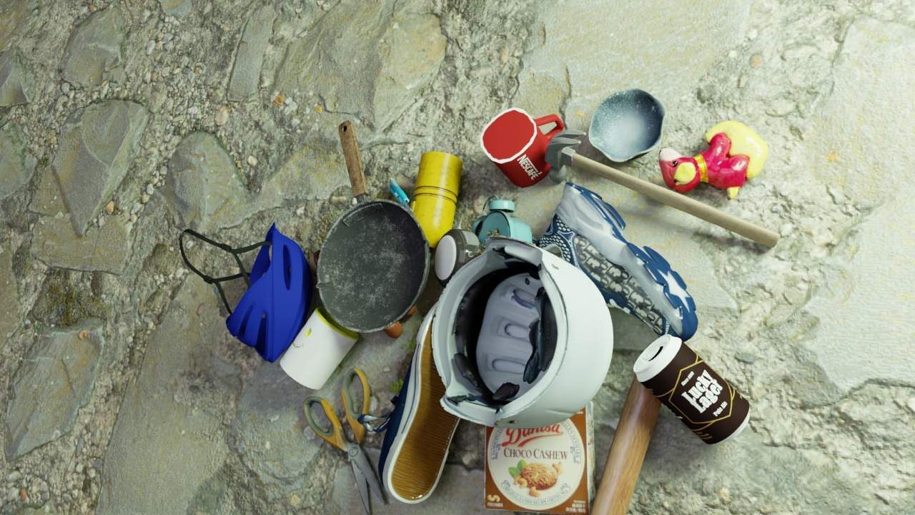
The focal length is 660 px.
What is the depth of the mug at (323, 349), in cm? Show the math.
Edge pixels: (336, 322), (294, 381)
Actual span parallel to the image plane ≈ 11.6 cm
Span in the image = √((336 - 294)² + (381 - 322)²) = 72 px
Distance from the camera = focal length · actual span / span in the image = 660 · 11.6 / 72 = 106.3 cm
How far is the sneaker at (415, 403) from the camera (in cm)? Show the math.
Edge pixels: (435, 305), (404, 502)
Actual span parallel to the image plane ≈ 29.3 cm
Span in the image = √((435 - 404)² + (502 - 305)²) = 199 px
Distance from the camera = focal length · actual span / span in the image = 660 · 29.3 / 199 = 97.2 cm
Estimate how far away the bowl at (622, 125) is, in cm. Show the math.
Edge pixels: (588, 128), (662, 128)
Actual span parallel to the image plane ≈ 10.6 cm
Span in the image = 662 - 588 = 74 px
Distance from the camera = focal length · actual span / span in the image = 660 · 10.6 / 74 = 94.5 cm
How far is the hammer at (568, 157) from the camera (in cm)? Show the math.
Edge pixels: (545, 150), (779, 236)
Actual span parallel to the image plane ≈ 33.7 cm
Span in the image = √((779 - 545)² + (236 - 150)²) = 249 px
Distance from the camera = focal length · actual span / span in the image = 660 · 33.7 / 249 = 89.3 cm
